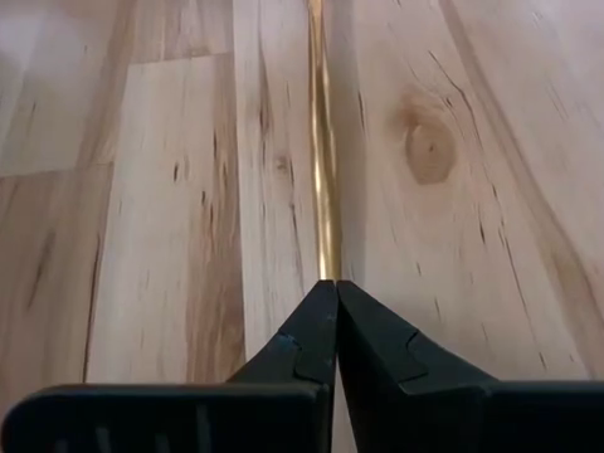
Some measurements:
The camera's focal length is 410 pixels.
> distance pixel (42, 252) and pixel (227, 47)
I need it in millimetres. Format: JSON
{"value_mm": 105}
> depth check: pixel (227, 47) beyond pixel (141, 259)? Format: JSON
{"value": true}
> Depth reading at pixel (454, 422) in millimetres? Format: JSON
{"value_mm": 43}
> What depth would a depth sensor at the camera report for pixel (174, 239) in millimetres? Format: JSON
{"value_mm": 128}
> Work out how far pixel (545, 43) is from the camera's viewpoint. I need it in millimetres. Format: JSON
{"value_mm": 158}
> I'm checking: pixel (459, 196) further than 300 mm from the camera? Format: JSON
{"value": false}
> What is the depth value of pixel (42, 252) in millimetres? Format: JSON
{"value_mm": 129}
> I'm wondering how far pixel (141, 259) is from pixel (459, 196). I need it in millimetres. Format: JSON
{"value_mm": 102}
